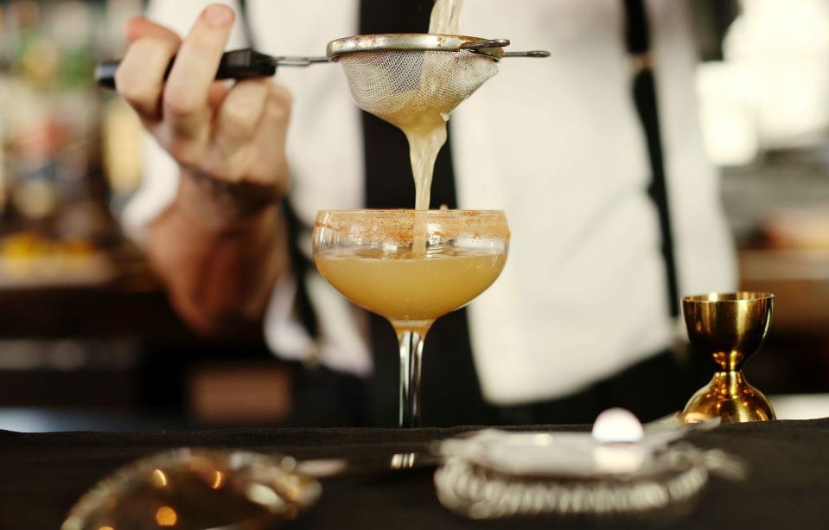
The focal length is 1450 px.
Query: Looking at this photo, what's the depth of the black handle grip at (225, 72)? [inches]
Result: 30.7 inches.
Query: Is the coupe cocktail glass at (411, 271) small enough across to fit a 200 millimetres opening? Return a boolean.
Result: True
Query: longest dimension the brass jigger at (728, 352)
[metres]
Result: 0.057 metres.
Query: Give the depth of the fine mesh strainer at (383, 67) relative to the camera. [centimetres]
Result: 73.4 centimetres.
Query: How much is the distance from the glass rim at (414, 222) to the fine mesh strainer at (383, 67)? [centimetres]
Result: 8.7 centimetres.
